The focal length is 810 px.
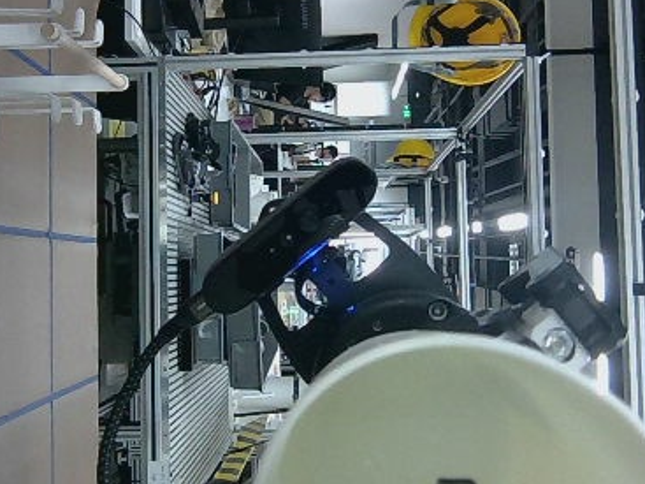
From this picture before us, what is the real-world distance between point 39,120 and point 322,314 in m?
0.94

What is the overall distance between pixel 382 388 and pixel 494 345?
1.11 inches

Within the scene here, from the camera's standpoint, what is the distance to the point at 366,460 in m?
0.19

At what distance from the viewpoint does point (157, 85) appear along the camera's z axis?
6.615ft

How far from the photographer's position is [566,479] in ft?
0.62

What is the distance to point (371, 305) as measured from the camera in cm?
30.9

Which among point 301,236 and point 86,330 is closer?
point 301,236

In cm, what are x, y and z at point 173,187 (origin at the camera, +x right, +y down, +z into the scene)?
(-38.7, -14.1, 209.4)

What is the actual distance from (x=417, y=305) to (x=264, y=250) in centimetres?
6.5

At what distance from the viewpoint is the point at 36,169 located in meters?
1.13

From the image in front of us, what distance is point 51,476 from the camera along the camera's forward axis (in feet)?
3.83

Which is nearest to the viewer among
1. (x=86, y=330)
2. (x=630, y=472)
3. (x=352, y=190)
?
(x=630, y=472)

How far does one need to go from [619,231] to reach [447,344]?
1.32m

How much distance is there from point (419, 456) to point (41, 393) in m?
1.04

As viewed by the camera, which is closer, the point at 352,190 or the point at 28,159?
the point at 352,190

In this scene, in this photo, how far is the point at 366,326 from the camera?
30.7 cm

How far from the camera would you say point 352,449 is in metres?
0.19

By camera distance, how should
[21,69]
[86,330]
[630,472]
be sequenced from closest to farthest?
1. [630,472]
2. [21,69]
3. [86,330]

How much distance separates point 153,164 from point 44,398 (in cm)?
93.9

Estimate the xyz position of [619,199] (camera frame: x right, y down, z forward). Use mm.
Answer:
(500, -71, 1406)

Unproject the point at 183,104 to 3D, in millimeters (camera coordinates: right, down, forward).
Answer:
(-382, -378, 2224)

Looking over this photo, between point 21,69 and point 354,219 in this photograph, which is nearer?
point 354,219

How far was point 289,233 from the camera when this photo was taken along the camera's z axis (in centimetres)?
32.3
